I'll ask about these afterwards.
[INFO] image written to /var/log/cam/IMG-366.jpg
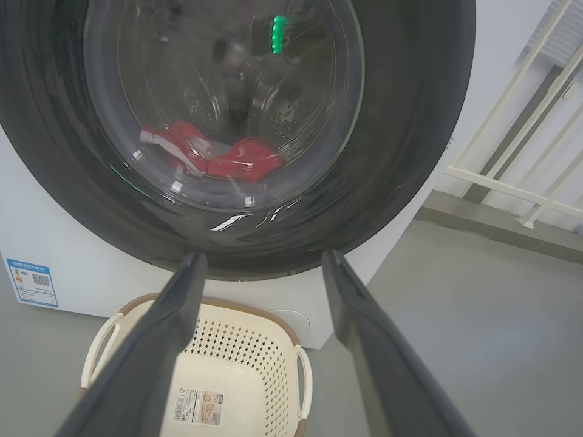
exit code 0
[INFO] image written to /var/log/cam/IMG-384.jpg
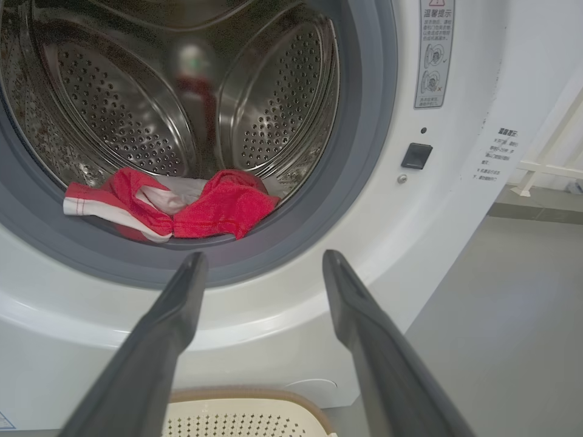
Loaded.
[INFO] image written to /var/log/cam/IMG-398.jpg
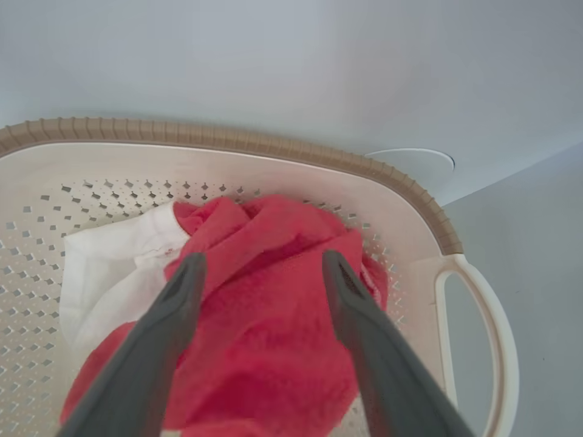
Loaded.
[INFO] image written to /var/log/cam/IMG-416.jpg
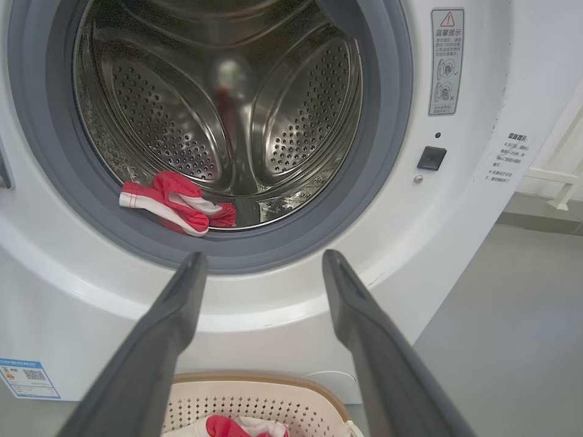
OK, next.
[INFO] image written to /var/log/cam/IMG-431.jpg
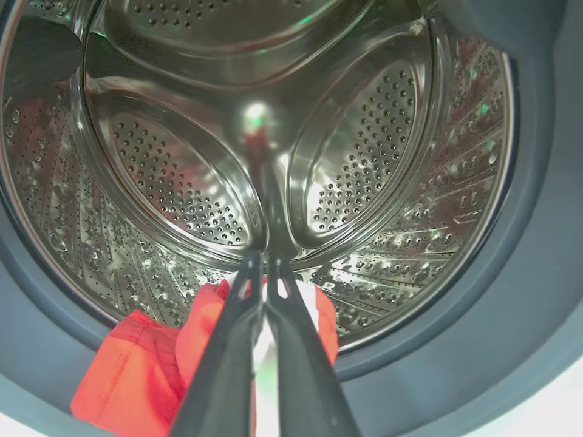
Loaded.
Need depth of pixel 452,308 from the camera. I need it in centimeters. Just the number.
19.6
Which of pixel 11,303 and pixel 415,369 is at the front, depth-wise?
pixel 11,303
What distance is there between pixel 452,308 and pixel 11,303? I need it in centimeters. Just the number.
26.4
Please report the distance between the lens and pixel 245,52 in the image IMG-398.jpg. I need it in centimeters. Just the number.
13.8
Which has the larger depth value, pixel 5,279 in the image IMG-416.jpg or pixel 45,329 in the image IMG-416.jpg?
pixel 45,329 in the image IMG-416.jpg
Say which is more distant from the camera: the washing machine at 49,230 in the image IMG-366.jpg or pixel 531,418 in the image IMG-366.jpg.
pixel 531,418 in the image IMG-366.jpg
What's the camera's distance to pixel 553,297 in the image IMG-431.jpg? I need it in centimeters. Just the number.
13.8
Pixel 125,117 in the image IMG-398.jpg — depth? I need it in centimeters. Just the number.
15.5
